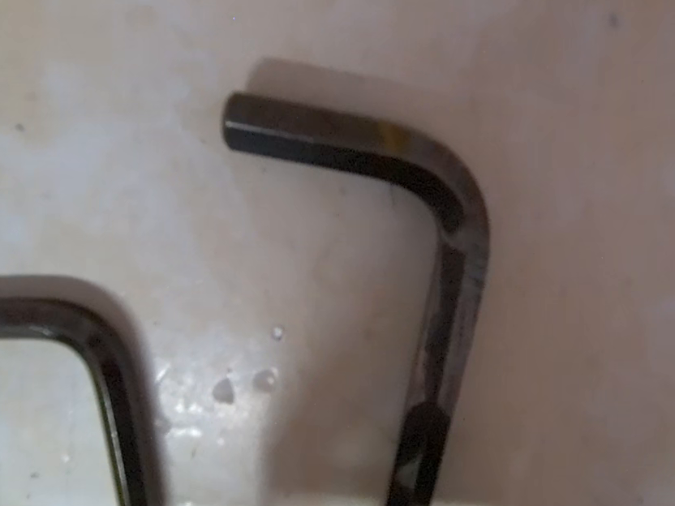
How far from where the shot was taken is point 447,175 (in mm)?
85

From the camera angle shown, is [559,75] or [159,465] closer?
[559,75]

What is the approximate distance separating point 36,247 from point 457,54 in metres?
0.077

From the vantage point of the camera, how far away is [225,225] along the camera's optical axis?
93 mm

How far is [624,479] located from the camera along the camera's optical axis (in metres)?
0.097

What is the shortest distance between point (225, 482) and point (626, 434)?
75 mm

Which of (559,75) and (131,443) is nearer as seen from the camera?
(559,75)

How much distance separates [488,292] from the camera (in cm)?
9.1

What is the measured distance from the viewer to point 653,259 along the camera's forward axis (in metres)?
0.087

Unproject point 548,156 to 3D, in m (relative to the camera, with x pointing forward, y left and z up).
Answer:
(0.085, -0.034, 0.014)

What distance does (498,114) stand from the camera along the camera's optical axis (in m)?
0.084

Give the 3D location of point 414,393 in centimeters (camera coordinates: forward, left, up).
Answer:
(9.7, -1.4, -2.4)

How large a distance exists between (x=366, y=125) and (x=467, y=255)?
2.6 centimetres

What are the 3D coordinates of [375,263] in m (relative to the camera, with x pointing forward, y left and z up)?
(0.092, -0.007, -0.002)

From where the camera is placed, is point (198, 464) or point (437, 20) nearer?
point (437, 20)

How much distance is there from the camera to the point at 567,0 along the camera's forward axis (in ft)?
0.259

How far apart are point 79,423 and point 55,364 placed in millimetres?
12

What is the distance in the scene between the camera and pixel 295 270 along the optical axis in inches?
3.70

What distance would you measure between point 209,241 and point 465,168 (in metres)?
0.044

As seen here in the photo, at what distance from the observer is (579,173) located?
0.278ft
